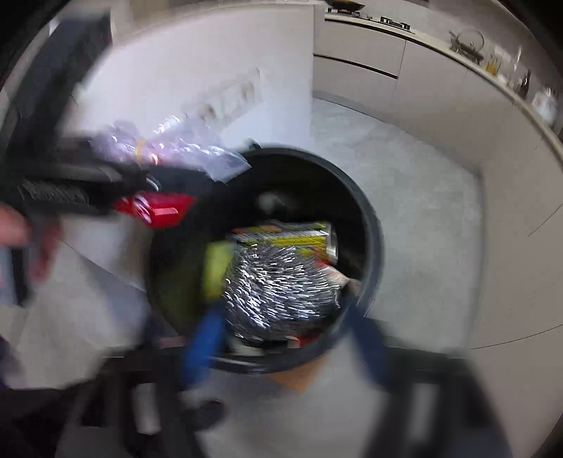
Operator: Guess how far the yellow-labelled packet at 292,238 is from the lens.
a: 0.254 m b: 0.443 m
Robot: a
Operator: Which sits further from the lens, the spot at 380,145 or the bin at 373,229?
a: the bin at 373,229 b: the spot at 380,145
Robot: b
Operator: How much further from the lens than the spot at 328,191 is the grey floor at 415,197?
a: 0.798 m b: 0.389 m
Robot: a
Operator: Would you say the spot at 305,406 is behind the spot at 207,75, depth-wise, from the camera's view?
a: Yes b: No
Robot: a
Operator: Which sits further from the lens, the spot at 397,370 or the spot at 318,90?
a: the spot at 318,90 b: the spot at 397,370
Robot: a
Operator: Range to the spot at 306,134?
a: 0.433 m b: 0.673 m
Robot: b
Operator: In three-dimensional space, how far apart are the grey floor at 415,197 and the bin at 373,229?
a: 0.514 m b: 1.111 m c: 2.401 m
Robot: b
